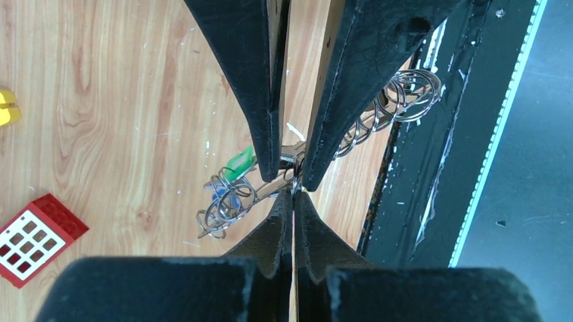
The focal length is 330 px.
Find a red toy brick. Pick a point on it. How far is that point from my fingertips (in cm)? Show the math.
Where the fingertips would meet: at (294, 197), depth ≈ 14.9 cm
Red toy brick: at (45, 228), depth ≈ 36.9 cm
Ahead = object depth − fingertip depth = 36.9 − 14.9 = 22.0 cm
Right of the fingertips ≈ -28.7 cm
Down from the fingertips ≈ 6.1 cm
Straight-line distance = √(ahead² + right² + down²) = √(22.0² + (-28.7)² + 6.1²) = 36.7 cm
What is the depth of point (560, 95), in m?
0.398
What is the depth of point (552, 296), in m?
0.465
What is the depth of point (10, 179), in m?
0.387
